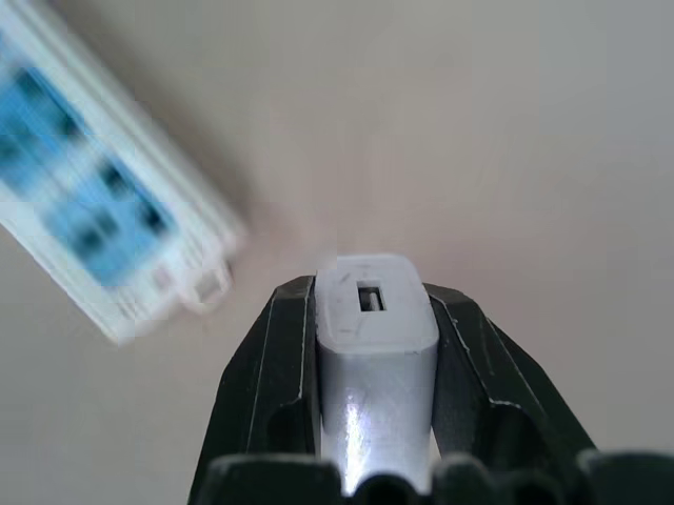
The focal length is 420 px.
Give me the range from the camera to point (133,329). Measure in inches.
6.2 in

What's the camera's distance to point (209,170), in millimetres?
166 mm

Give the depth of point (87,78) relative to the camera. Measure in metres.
0.150 m

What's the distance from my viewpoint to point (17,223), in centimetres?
14.9 cm

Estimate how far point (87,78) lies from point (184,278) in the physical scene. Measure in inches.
3.2 in

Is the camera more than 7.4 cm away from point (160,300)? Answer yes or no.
yes

